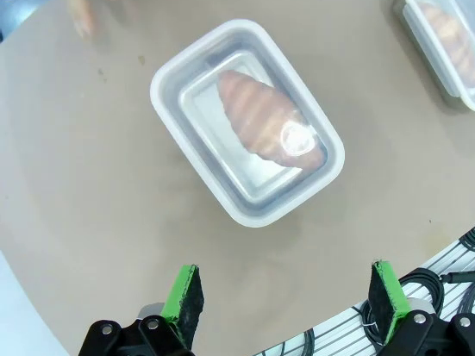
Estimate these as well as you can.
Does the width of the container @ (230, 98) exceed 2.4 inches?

yes

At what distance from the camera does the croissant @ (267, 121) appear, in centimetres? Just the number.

34.8

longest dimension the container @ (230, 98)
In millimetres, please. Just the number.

200

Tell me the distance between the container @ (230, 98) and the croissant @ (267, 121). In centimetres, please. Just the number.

5.1

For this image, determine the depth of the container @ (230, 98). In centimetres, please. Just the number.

34.9

